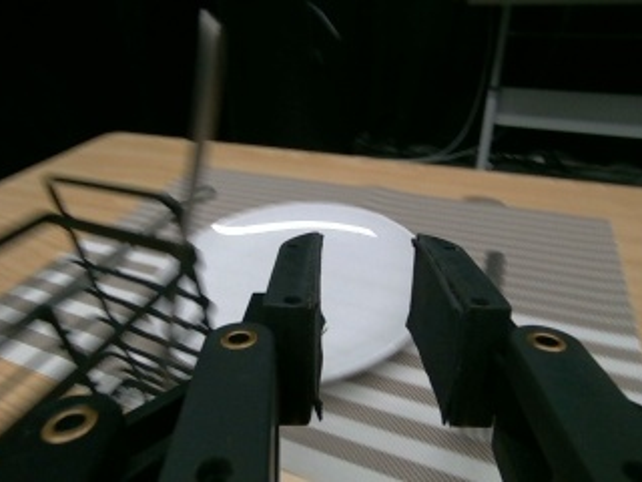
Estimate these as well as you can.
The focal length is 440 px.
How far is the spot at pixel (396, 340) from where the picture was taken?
252 millimetres
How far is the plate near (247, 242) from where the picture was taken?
376 millimetres
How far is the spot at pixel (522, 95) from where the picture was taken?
1612 millimetres
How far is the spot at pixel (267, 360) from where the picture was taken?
64 millimetres
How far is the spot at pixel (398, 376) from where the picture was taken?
256 millimetres
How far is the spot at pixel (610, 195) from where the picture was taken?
413 millimetres
